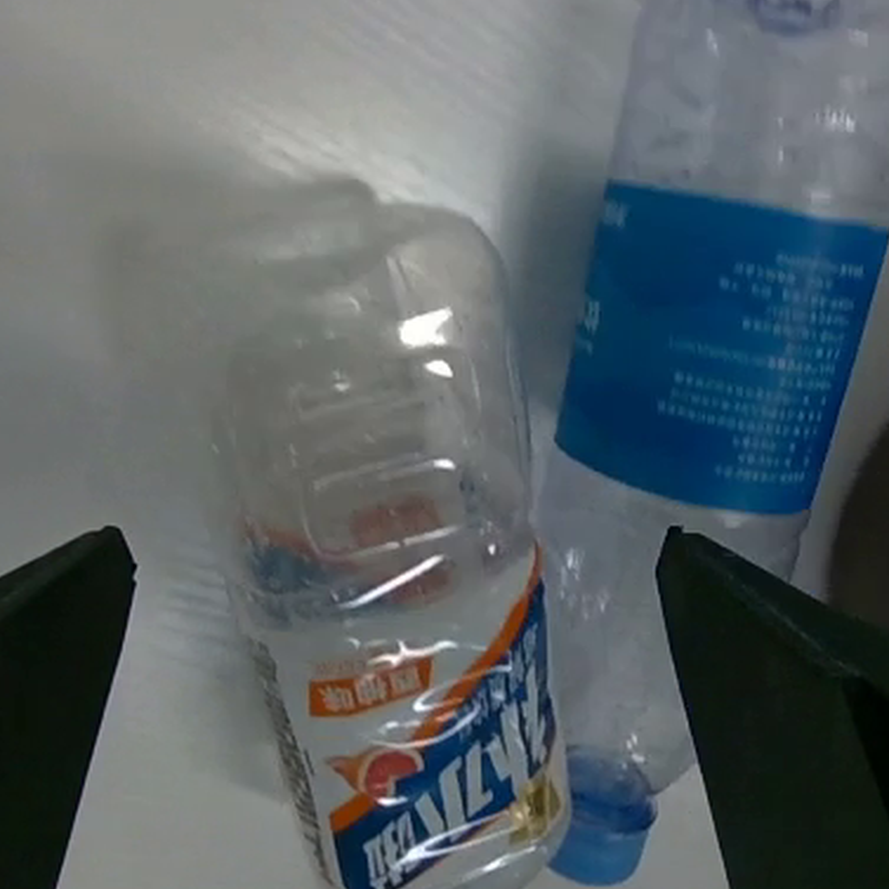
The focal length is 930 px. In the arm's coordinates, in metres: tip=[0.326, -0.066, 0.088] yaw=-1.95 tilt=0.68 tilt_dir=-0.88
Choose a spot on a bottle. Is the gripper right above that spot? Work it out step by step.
Bottle: at (784, 78)
Spot straight below the gripper: (279, 423)
Gap right in the image ≈ 0.097 m
Gap up in the image ≈ 0.076 m
Image right, in the arm's axes = (cos(yaw), sin(yaw)) = (cos(-1.95), sin(-1.95)) = (-0.370, -0.929)
Image up, in the arm's axes = (-sin(yaw), cos(yaw)) = (0.929, -0.370)
Move = gap right × image right + gap up × image up = 0.097 × (-0.370, -0.929) + 0.076 × (0.929, -0.370) = (0.035, -0.118) m
Target = tip + move = (0.326, -0.066) + (0.035, -0.118) = (0.361, -0.184) m
Length of the move = √(0.035² + (-0.118)²) = 0.123 m
Lined up (within 0.02 m)? 0.123 ≥ 0.02, so no
